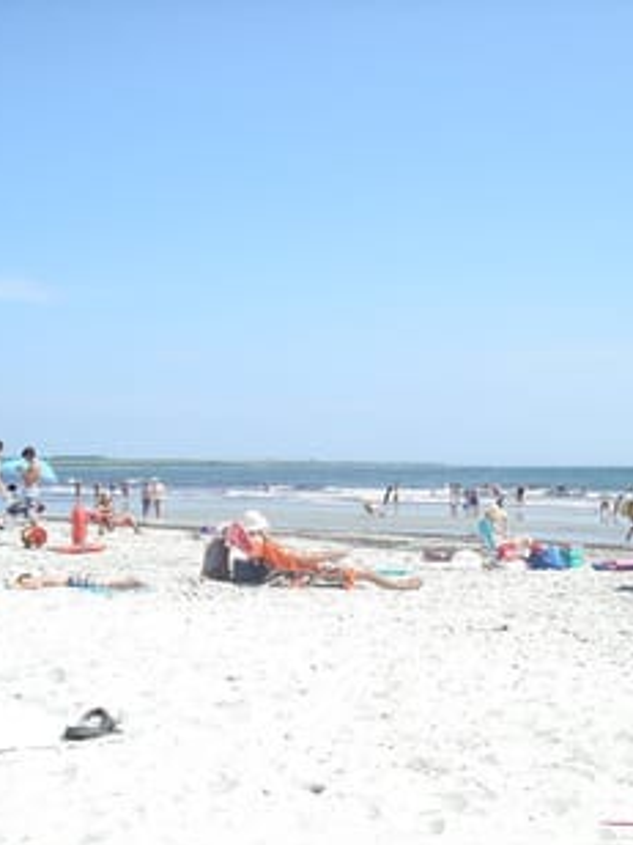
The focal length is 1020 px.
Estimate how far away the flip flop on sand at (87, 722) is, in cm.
506.6
